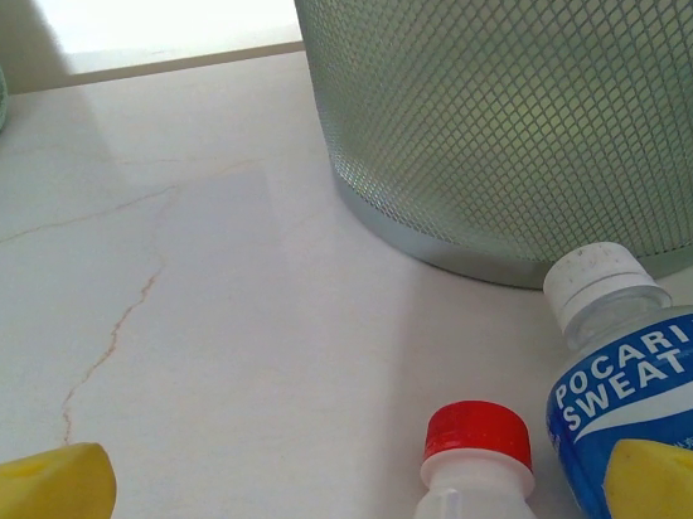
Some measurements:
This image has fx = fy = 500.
Q1. Pushing the red-capped bottle at (475, 486) over toward the Pocari bottle at (633, 386): right or left, camera view?
A1. right

Q2. Compared with the left side of the image, does the right side show less or more of the red-capped bottle at (475, 486)?
A2. more

